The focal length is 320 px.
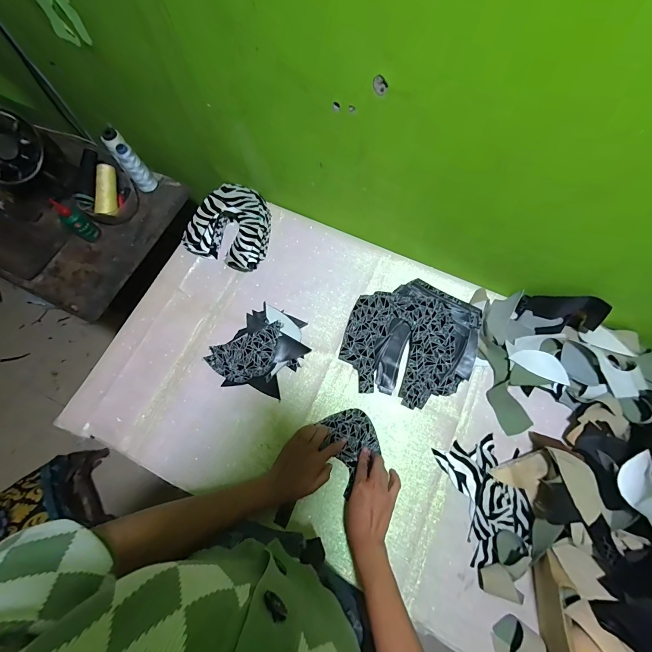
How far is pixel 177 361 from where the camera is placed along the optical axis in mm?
663

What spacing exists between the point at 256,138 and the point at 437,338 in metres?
0.515

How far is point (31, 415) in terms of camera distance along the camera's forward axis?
1.462 meters

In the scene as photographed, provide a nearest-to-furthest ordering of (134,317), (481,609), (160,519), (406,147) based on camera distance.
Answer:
(160,519), (406,147), (481,609), (134,317)

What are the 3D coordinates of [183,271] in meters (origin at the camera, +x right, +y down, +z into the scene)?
(-0.314, -0.119, 0.712)

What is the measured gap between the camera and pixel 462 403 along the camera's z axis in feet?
2.022

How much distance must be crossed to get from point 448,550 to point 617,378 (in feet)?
1.315

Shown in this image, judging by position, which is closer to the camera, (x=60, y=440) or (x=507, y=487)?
(x=507, y=487)

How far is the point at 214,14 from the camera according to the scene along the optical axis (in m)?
0.452

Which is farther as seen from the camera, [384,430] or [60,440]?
[60,440]

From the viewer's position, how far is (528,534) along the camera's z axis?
538 millimetres

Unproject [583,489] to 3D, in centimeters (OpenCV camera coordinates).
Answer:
(37.8, 24.0, 47.4)

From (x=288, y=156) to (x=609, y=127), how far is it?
0.488 m

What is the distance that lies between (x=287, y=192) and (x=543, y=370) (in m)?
0.622

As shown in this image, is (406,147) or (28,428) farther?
(28,428)

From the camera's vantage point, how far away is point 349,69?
1.381 ft

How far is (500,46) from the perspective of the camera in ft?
1.238

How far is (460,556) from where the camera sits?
543mm

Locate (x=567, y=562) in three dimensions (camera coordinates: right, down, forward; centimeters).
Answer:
(35.3, 34.5, 47.2)

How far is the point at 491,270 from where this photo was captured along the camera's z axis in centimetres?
62.4

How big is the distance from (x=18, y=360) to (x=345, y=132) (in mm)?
1824

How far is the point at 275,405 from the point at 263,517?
0.621 feet

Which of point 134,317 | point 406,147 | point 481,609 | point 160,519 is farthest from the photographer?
point 134,317
